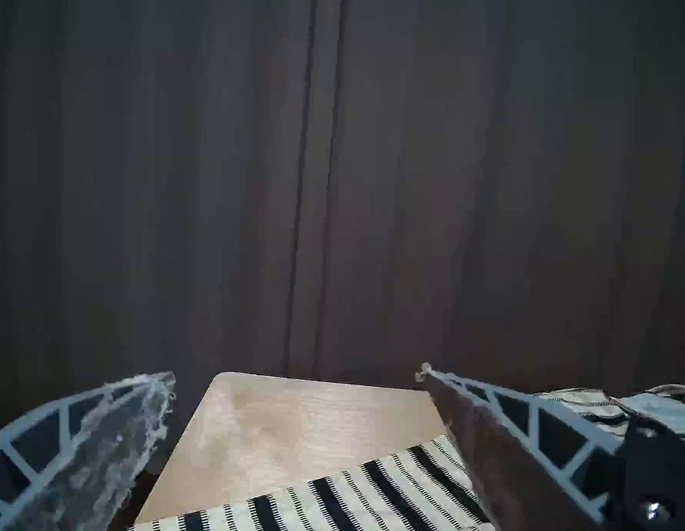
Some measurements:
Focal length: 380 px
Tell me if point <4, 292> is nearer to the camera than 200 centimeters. Yes.
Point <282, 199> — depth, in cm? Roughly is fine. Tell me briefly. 98 centimeters.
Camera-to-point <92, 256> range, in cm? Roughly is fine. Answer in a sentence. It's roughly 99 centimeters from the lens.
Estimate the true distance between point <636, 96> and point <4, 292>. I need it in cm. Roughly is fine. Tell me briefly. Somewhere around 199 centimeters.
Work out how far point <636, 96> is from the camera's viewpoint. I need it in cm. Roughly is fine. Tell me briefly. 95 centimeters from the camera.
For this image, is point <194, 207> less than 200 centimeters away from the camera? Yes.
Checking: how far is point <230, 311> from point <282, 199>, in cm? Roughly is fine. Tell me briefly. 35 centimeters
